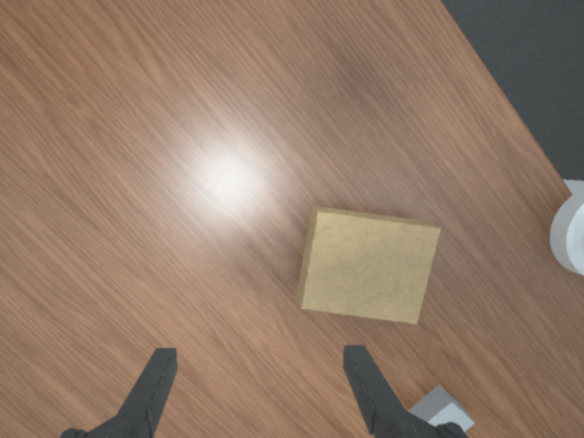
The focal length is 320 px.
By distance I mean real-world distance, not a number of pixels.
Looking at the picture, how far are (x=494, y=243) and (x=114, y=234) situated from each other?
1.213ft

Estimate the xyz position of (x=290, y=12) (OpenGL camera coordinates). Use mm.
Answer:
(-4, 177, -278)

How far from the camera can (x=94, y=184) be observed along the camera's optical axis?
11.32 inches

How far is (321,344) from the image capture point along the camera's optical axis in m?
0.34

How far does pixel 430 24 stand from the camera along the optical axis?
0.29m

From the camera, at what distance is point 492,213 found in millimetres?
330

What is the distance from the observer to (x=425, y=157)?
31.4cm

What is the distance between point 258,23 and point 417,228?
0.22 m

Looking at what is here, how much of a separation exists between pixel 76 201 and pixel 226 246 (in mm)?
151

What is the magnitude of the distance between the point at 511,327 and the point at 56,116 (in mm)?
490

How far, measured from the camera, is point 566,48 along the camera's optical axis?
0.96m

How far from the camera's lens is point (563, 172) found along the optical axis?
102.7cm

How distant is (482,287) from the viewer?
0.34m

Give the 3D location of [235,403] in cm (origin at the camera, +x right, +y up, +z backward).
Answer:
(-6.3, -20.0, -34.5)

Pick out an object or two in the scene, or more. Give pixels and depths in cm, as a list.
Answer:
- box [366,264]: 29.0 cm
- block [442,409]: 33.8 cm
